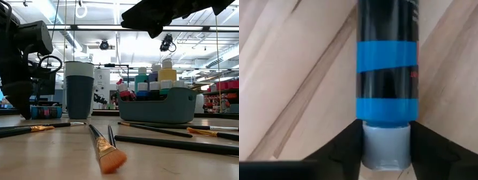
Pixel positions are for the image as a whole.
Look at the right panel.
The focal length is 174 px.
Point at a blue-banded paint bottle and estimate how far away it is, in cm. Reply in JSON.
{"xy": [387, 59], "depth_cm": 8.3}
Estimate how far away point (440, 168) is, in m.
0.064
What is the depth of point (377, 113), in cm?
8.5
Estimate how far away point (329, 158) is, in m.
0.061
